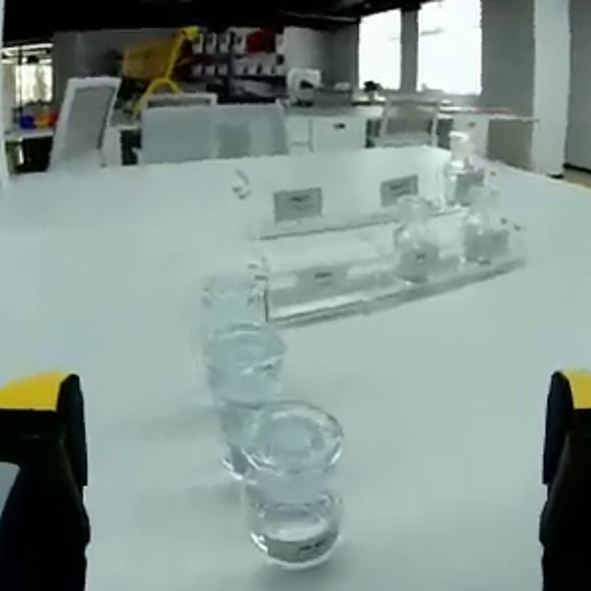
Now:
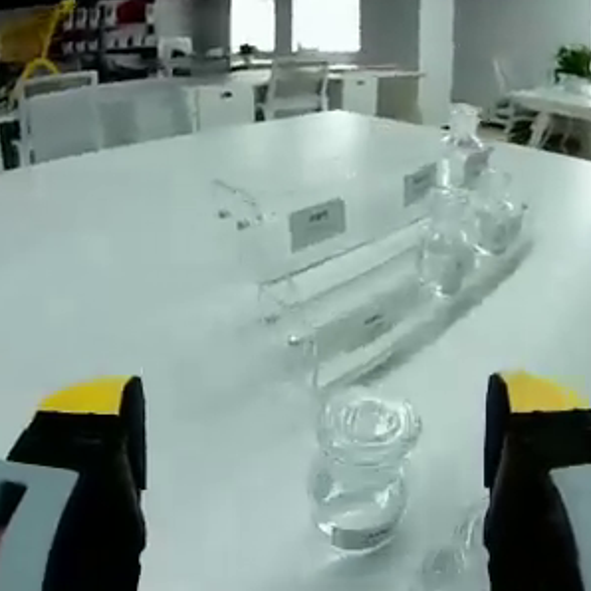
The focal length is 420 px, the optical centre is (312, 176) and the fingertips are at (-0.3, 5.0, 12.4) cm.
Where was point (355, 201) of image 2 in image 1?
[335, 196]
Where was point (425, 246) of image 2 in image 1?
[394, 242]
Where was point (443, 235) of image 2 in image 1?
[411, 233]
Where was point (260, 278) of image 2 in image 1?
[254, 239]
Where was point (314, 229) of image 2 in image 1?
[295, 208]
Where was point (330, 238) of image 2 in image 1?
[308, 218]
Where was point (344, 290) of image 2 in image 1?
[315, 265]
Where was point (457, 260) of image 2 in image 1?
[417, 253]
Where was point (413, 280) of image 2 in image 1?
[379, 267]
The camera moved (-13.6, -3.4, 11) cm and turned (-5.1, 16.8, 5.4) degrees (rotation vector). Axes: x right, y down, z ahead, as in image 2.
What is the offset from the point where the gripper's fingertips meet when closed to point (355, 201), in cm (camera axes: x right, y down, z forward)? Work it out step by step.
Match in image 1: (335, 196)
Lens distortion: small
Corrected for the turn = (335, 196) rotated by (5.1, -16.8, -5.4) degrees = (210, 162)
Shift in x = 210 - 355 = -145 px
Pixels from centre = 210 - 312 = -102 px
Depth = (focal length * move right - pixels from centre * move ahead) / shift = (420 * (-13.6) - (-102) * 11) / (-145) = (-5712 - (-1122)) / (-145) = -4590 / (-145) = 31.7 cm
Right of the camera = (x - centre x) * depth / focal length = (355 - 312) * 31.7 / 420 = 3.2 cm
Down from the camera = (y - centre y) * depth / focal length = (201 - 176) * 31.7 / 420 = 1.9 cm
From the fingertips = (right, down, depth) - fingertips = (3.2, 1.9, 31.7) - (-0.3, 5.0, 12.4) = (3.5, -3.1, 19.3) cm
Between the fingers? no
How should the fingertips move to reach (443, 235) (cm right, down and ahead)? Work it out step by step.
Match in image 1: (411, 233)
Lens distortion: small
Corrected for the turn = (411, 233) rotated by (5.1, -16.8, -5.4) degrees = (289, 191)
Shift in x = 289 - 443 = -154 px
Pixels from centre = 289 - 312 = -23 px
Depth = (focal length * move right - pixels from centre * move ahead) / shift = (420 * (-13.6) - (-23) * 11) / (-154) = (-5712 - (-253)) / (-154) = -5459 / (-154) = 35.4 cm
Right of the camera ~ 11.5 cm
Down from the camera ~ 5.2 cm
From the fingertips = (right, down, depth) - fingertips = (11.5, 5.2, 35.4) - (-0.3, 5.0, 12.4) = (11.8, 0.2, 23.0) cm
Between the fingers? no
